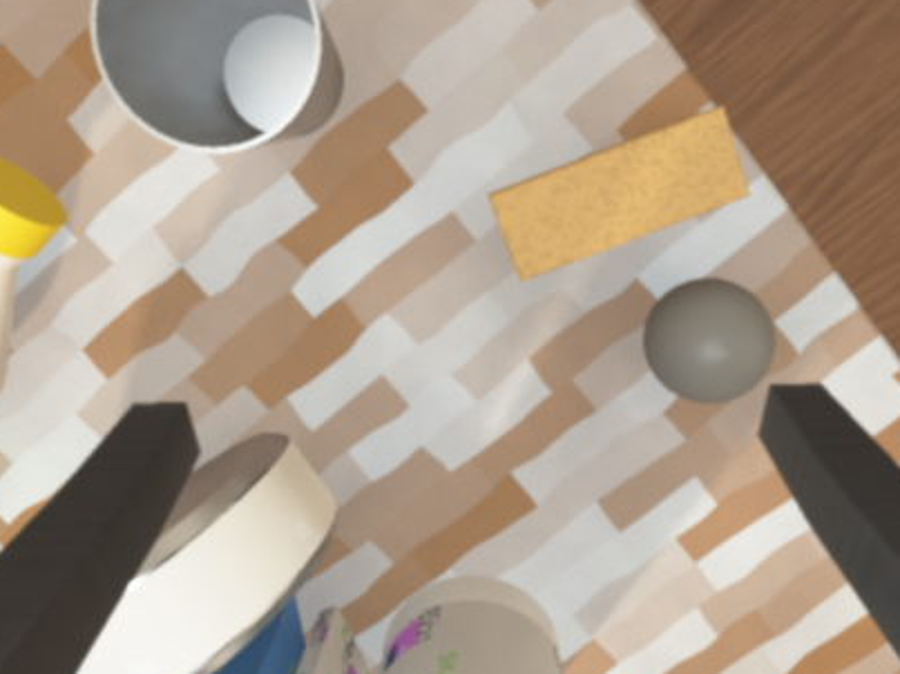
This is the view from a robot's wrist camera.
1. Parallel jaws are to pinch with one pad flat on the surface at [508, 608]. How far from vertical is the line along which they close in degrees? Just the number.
89
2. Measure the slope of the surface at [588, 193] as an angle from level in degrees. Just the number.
0
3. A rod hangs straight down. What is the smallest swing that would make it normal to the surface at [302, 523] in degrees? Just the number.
74
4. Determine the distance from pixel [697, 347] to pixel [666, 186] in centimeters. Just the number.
5
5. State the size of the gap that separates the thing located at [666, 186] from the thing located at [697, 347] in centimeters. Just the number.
2
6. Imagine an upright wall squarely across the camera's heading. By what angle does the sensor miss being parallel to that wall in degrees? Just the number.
77
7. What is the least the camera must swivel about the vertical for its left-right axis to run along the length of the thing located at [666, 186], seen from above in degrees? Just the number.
21
